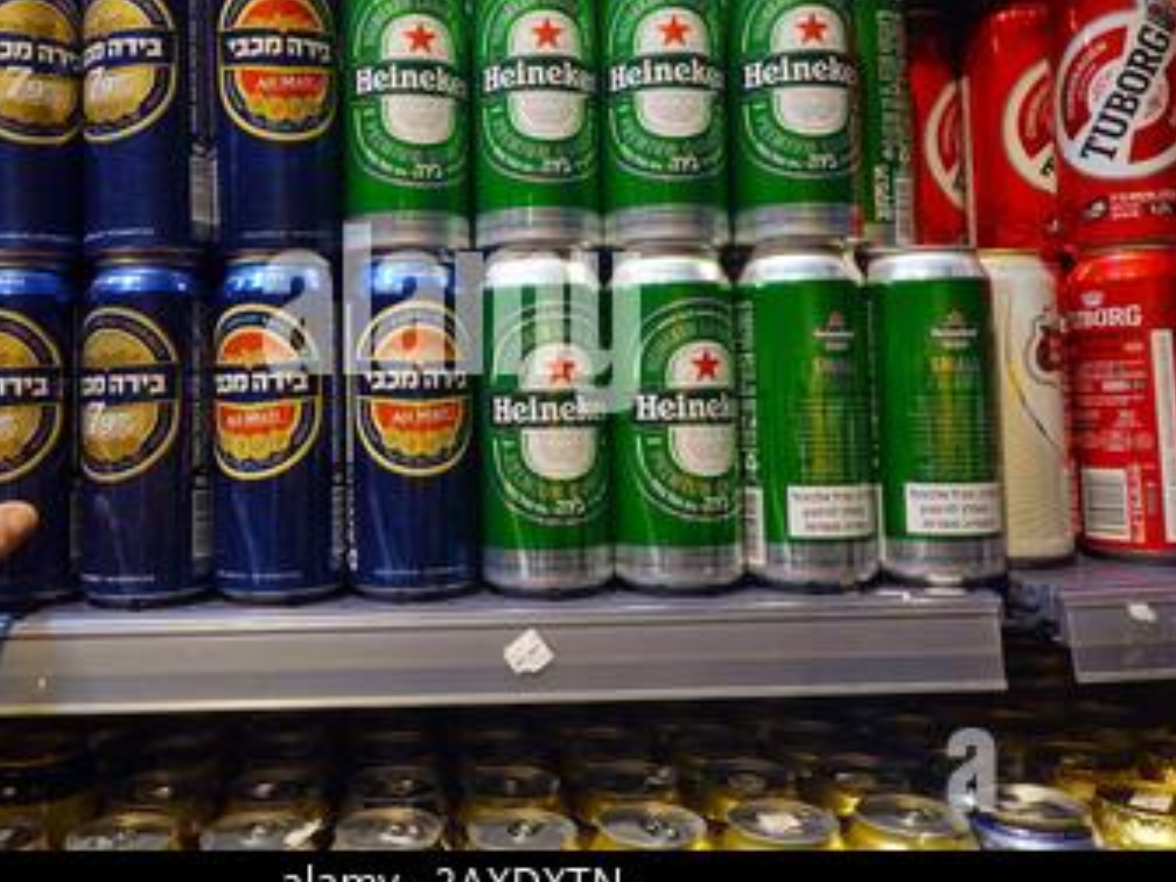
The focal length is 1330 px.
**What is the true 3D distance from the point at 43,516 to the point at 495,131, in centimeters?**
29.4 cm

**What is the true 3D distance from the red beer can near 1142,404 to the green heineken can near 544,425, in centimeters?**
31.8 cm

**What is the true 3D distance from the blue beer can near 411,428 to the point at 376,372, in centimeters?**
3.2 cm

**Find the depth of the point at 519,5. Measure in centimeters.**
67.4 cm

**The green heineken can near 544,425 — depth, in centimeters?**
64.9 cm

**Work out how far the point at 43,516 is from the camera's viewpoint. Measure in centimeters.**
65.4 cm

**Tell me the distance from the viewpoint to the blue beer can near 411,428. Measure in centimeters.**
64.8 cm

